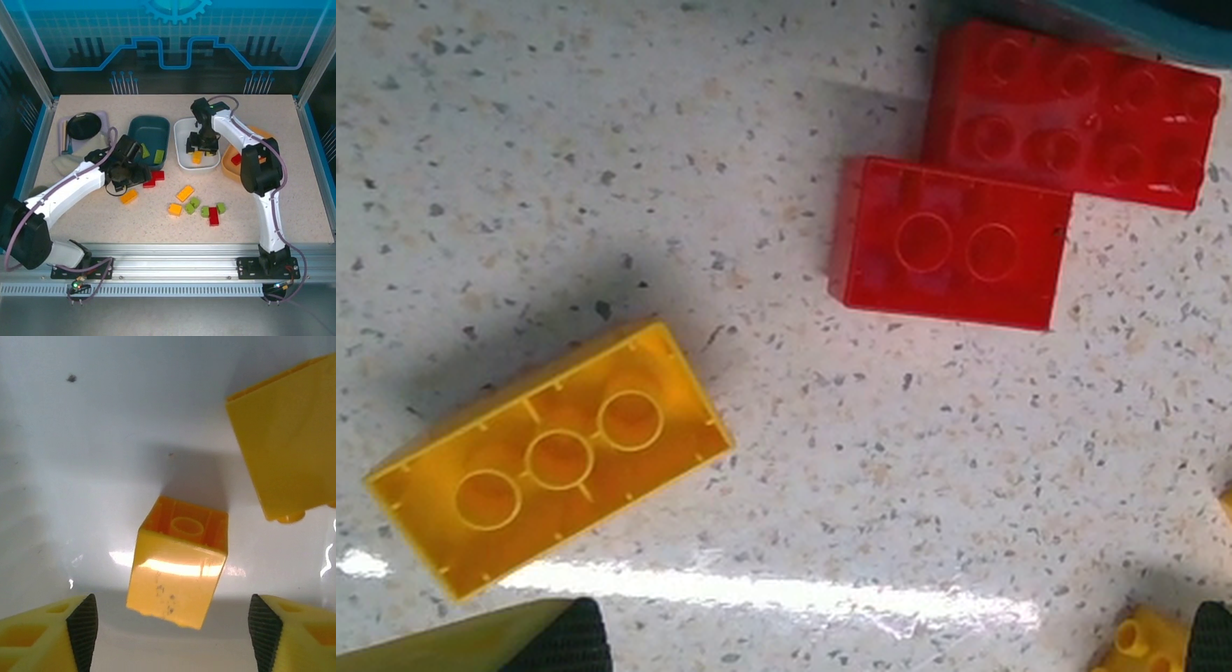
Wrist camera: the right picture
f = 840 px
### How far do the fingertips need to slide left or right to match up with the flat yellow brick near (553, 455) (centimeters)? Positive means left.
6.9

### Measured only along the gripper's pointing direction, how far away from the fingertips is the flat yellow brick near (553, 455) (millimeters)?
70

